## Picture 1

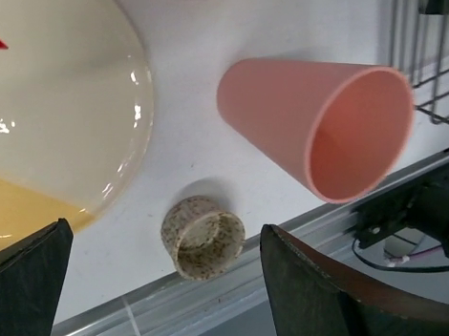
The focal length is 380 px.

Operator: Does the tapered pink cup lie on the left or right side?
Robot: right
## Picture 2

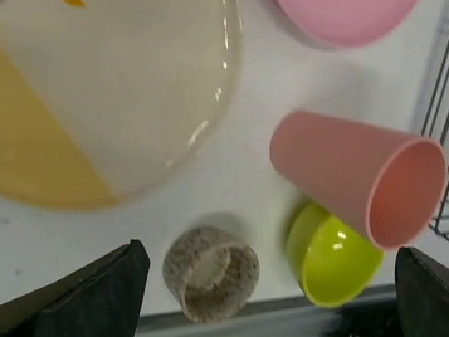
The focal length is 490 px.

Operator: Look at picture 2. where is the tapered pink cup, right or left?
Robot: right
